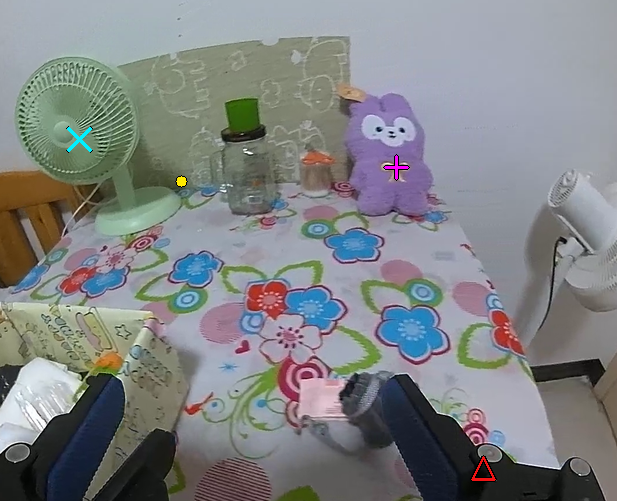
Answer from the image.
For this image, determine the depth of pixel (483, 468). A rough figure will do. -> 7 centimeters
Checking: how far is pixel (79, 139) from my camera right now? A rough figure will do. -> 42 centimeters
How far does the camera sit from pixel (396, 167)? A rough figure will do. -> 54 centimeters
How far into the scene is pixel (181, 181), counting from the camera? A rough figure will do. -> 70 centimeters
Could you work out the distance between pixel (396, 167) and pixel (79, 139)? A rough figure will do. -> 48 centimeters
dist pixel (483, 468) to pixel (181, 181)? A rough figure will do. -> 73 centimeters
